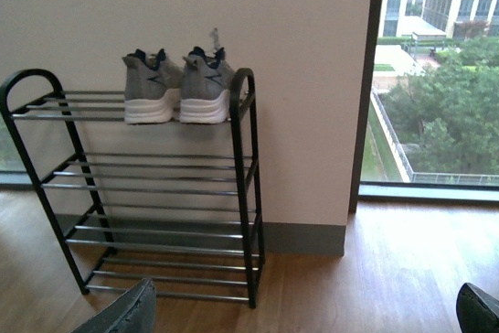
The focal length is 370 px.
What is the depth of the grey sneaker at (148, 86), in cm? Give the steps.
Physical size ≈ 9.6 cm
Edge pixels: (125, 87), (180, 85)
Size in the image = √((180 - 125)² + (87 - 85)²) = 55 px
Depth = focal length × physical size / size in the image = 370 × 9.6 / 55 = 64.6 cm
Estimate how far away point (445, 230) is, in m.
1.22
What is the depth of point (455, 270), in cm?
105.0
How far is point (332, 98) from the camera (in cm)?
84.5
